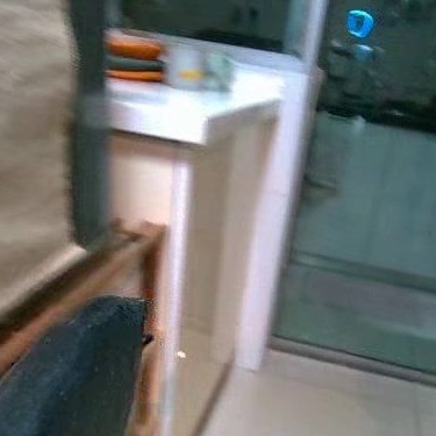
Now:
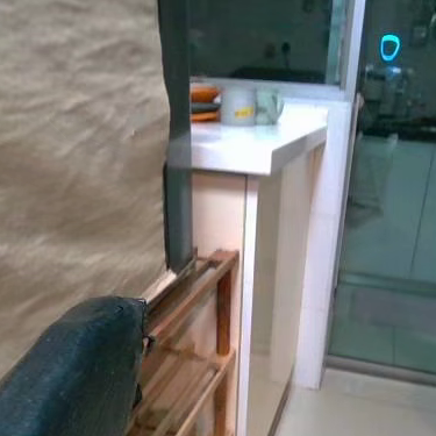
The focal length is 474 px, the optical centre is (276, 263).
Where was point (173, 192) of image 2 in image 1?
[86, 155]
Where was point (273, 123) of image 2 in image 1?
[224, 90]
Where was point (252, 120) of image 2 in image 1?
[200, 84]
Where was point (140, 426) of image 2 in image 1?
hidden
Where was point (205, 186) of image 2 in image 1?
[131, 152]
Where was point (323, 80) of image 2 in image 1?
[281, 48]
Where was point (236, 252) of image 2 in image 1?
[163, 227]
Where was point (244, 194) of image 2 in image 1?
[173, 163]
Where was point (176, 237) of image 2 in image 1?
[89, 207]
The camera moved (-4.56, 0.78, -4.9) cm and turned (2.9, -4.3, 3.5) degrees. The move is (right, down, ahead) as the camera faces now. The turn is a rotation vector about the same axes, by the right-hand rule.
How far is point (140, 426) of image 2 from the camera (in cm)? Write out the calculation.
In image 1: hidden, so can't triangulate
Depth by eye: about 60.3 cm
